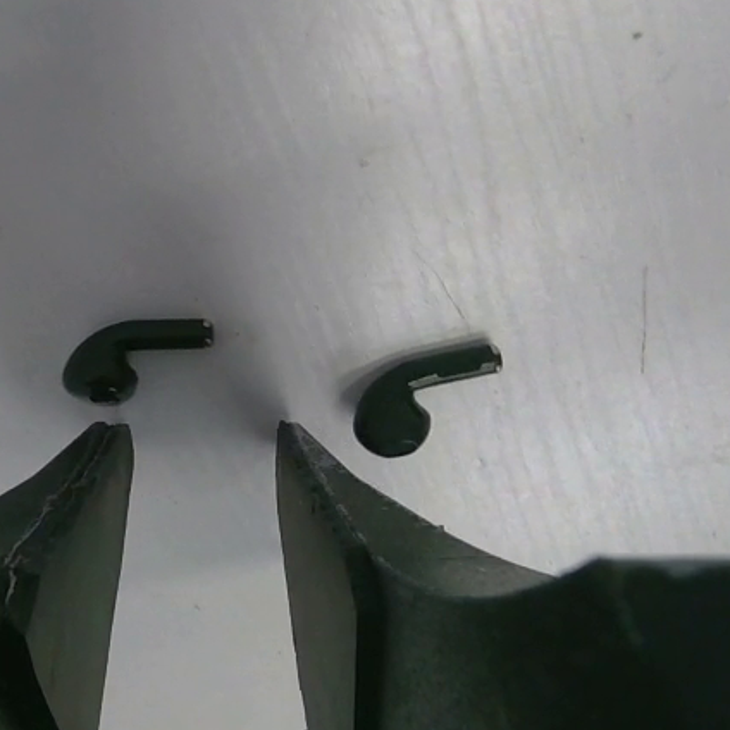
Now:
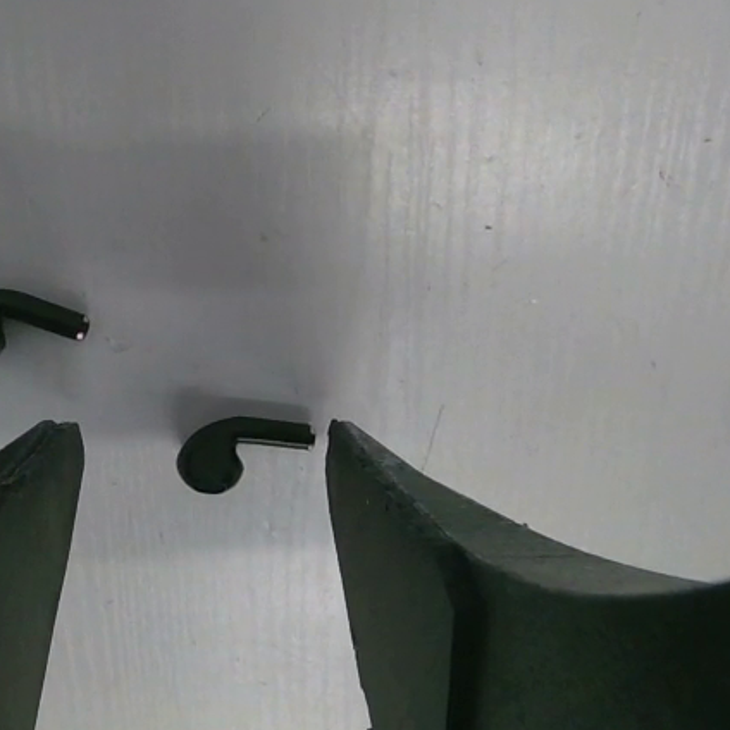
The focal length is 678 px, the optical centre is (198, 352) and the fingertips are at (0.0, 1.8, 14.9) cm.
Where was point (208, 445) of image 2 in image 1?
[382, 404]
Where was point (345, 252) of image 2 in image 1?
[463, 140]
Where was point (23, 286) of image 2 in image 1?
[134, 313]
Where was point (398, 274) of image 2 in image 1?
[537, 138]
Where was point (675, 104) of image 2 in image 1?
out of view
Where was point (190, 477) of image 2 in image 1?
[373, 445]
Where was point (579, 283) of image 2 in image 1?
out of view
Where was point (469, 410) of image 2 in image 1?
[681, 260]
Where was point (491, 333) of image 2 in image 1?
[682, 159]
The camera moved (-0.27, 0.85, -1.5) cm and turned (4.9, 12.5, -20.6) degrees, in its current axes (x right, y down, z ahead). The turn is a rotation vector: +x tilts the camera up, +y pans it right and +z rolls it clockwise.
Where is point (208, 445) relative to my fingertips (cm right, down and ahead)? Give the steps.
In image 1: (382, 404)
Lens distortion: small
Corrected for the turn = (382, 404) rotated by (-4.9, -12.5, 20.6) degrees = (195, 494)
Parallax in y = 494 - 445 = 49 px
Pixels from centre = 494 - 352 = 142 px
Depth = (focal length * move down - pixels from centre * move ahead) / parallax = (678 * 0.85 - 142 * (-1.5)) / 49 = (576.3 - (-213)) / 49 = 789.3 / 49 = 16.1 cm
Right of the camera = (x - centre x) * depth / focal length = (208 - 198) * 16.1 / 678 = 0.2 cm
Down from the camera = (y - centre y) * depth / focal length = (445 - 352) * 16.1 / 678 = 2.2 cm
From the fingertips = (right, down, depth) - fingertips = (0.2, 2.2, 16.1) - (0.0, 1.8, 14.9) = (0.2, 0.4, 1.2) cm
Between the fingers? maybe
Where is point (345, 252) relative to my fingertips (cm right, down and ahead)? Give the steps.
In image 1: (463, 140)
Lens distortion: small
Corrected for the turn = (463, 140) rotated by (-4.9, -12.5, 20.6) degrees = (345, 285)
Parallax in y = 285 - 252 = 33 px
Pixels from centre = 285 - 352 = -67 px
Depth = (focal length * move down - pixels from centre * move ahead) / parallax = (678 * 0.85 - (-67) * (-1.5)) / 33 = (576.3 - 100.5) / 33 = 475.8 / 33 = 14.4 cm
Right of the camera = (x - centre x) * depth / focal length = (345 - 198) * 14.4 / 678 = 3.1 cm
Down from the camera = (y - centre y) * depth / focal length = (252 - 352) * 14.4 / 678 = -2.1 cm
From the fingertips = (right, down, depth) - fingertips = (3.1, -2.1, 14.4) - (0.0, 1.8, 14.9) = (3.1, -3.9, -0.5) cm
Between the fingers? no
